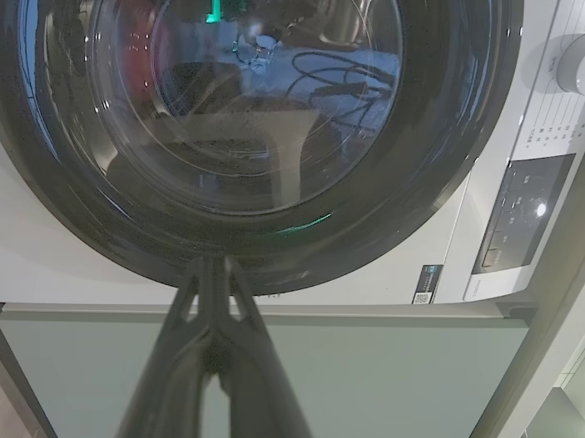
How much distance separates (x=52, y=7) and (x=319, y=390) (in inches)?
24.59

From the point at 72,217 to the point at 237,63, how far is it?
248mm

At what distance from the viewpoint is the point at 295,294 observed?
54.4cm

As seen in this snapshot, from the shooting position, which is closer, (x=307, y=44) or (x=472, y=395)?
(x=307, y=44)

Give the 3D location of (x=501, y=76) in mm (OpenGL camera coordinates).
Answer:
(181, 126, -388)

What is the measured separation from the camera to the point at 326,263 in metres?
0.484

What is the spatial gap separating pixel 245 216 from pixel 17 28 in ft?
0.980

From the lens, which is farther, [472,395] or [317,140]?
[472,395]

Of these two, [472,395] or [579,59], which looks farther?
[472,395]

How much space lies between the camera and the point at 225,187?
0.477m

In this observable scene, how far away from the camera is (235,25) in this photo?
399 millimetres

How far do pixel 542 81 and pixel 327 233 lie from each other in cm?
25.8

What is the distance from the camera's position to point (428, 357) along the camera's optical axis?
2.065ft

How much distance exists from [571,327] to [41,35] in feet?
2.280

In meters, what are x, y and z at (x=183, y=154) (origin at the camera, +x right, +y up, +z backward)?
(-0.125, 0.074, -0.457)

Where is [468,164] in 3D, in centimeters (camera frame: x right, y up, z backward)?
(16.8, 5.3, -42.8)

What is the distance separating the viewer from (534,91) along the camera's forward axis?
44.1 centimetres

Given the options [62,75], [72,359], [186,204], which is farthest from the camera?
[72,359]

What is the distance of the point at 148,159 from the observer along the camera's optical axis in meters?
0.454

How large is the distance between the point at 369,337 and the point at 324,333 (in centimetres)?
6.2

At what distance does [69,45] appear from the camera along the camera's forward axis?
0.353 metres

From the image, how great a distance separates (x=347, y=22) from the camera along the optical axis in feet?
1.303

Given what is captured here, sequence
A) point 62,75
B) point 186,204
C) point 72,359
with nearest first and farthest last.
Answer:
point 62,75
point 186,204
point 72,359
